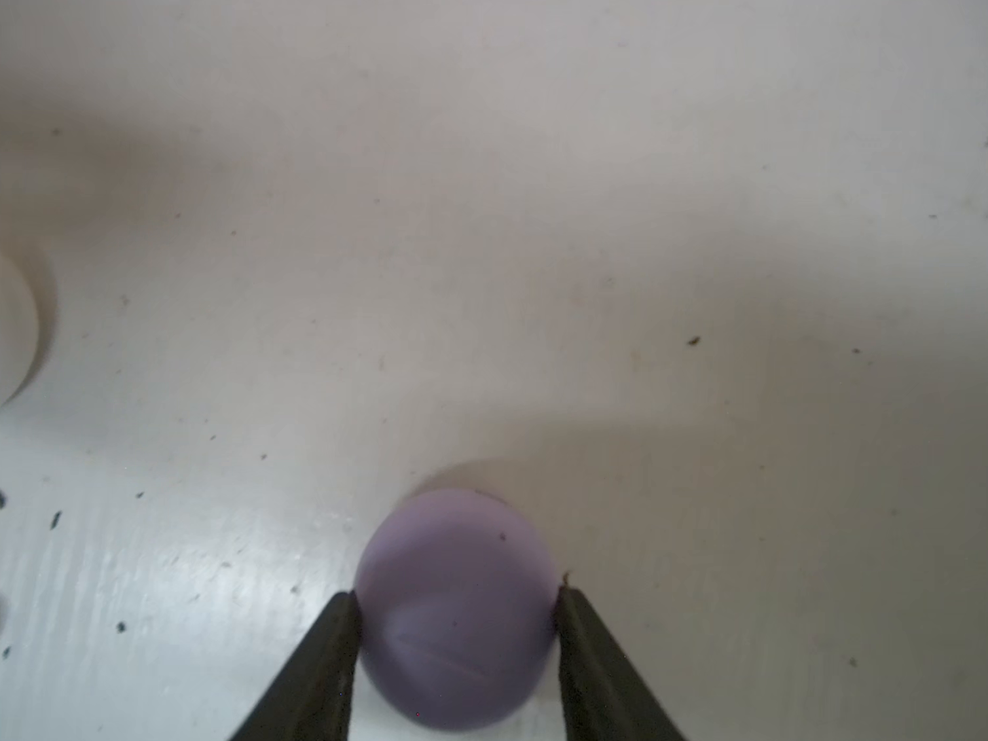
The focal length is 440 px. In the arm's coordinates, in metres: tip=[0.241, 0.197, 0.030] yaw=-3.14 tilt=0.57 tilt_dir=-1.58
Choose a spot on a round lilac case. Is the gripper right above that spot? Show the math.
Round lilac case: pixel (456, 582)
Spot straight below the gripper: (452, 616)
Gap right in the picture ≈ 0.001 m
Gap up in the picture ≈ 0.007 m
Picture right, in the arm's axes = (cos(yaw), sin(yaw)) = (cos(-3.14), sin(-3.14)) = (-1.000, -0.002)
Picture up, in the arm's axes = (-sin(yaw), cos(yaw)) = (0.002, -1.000)
Move = gap right × picture right + gap up × picture up = 0.001 × (-1.000, -0.002) + 0.007 × (0.002, -1.000) = (-0.001, -0.007) m
New position = tip + move = (0.241, 0.197) + (-0.001, -0.007) = (0.240, 0.190) m
Length of the move = √((-0.001)² + (-0.007)²) = 0.007 m
Lined up (within 0.02 m)? 0.007 < 0.02, so yes
